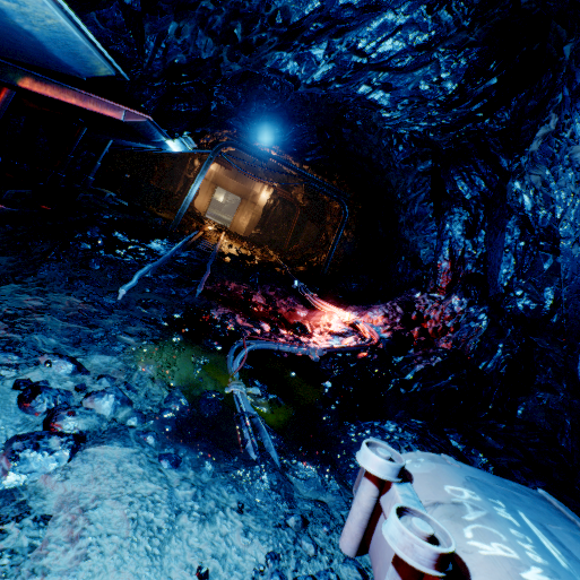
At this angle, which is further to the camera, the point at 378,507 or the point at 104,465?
the point at 378,507

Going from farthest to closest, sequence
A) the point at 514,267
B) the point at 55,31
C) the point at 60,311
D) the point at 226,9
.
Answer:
the point at 514,267
the point at 226,9
the point at 60,311
the point at 55,31

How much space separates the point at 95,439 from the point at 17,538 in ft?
2.37

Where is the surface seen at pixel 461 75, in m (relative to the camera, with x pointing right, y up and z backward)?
(1.78, 2.23, -3.81)

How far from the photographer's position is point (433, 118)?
437 centimetres

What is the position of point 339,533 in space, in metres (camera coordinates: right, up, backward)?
(0.31, -1.52, -2.28)

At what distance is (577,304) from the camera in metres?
2.85

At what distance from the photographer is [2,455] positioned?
1.75 m

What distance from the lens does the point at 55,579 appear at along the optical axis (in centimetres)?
134

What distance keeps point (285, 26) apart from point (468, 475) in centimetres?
425

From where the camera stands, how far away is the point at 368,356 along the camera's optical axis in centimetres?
548

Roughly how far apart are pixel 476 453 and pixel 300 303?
216 inches

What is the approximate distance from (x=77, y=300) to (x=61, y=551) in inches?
108

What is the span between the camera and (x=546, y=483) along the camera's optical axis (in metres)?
3.12

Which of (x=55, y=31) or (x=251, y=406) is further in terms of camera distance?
(x=251, y=406)

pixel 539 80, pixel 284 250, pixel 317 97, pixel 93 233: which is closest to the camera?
pixel 539 80

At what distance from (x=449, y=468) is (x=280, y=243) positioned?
21860 millimetres

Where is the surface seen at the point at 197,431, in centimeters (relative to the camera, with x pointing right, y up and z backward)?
(-69, -104, -265)

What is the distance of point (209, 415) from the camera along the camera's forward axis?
302 centimetres

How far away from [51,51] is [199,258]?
5.90 metres

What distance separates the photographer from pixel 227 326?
543 cm

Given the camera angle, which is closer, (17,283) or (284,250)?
(17,283)

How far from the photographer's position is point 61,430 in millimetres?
2010
